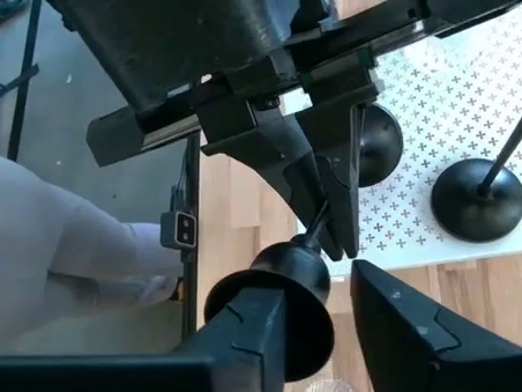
<question>The black candle stick holders at pixel [481, 196] is the goal: which vertical direction on screen gets the white rack at pixel [470, 104] there?</question>
<answer>down</answer>
<question>left or right: which way must the white rack at pixel [470, 104] be moved to line up with the gripper?</question>
<answer>left</answer>
<question>For the gripper to distance itself from the black candle stick holders at pixel [481, 196], does it need to move left or right?</question>
<answer>left</answer>
